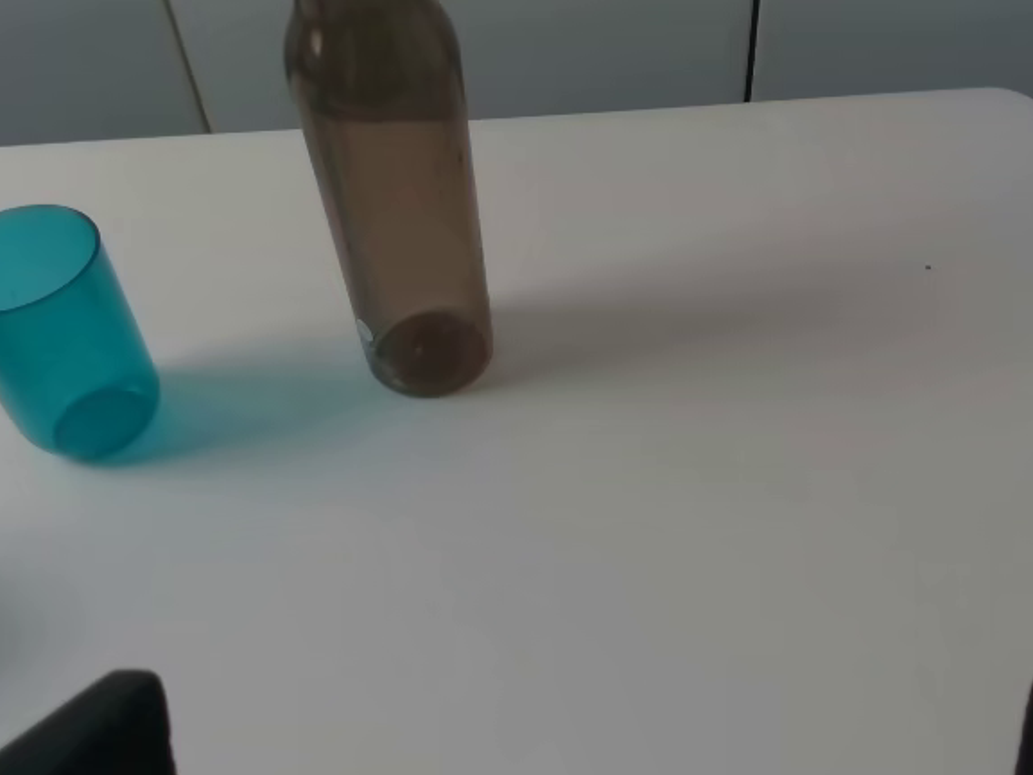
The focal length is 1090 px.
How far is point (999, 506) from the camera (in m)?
0.45
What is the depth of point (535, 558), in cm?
43.5
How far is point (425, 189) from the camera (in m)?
0.41
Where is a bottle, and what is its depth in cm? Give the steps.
Position in the image: (386, 194)
Endpoints: (322, 198), (473, 180)
Size in pixels = sqrt((473 - 322)**2 + (198 - 180)**2) = 152 px
Real size ~ 5.9 cm
Distance from the camera = focal length * real size / size in pixels = 1090 * 5.9 / 152 = 42.3 cm
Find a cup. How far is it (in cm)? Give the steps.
Position in the image: (54, 330)
Endpoints: (2, 212), (103, 457)
Size in pixels = sqrt((103 - 2)**2 + (457 - 212)**2) = 265 px
Real size ~ 11.1 cm
Distance from the camera = focal length * real size / size in pixels = 1090 * 11.1 / 265 = 45.7 cm
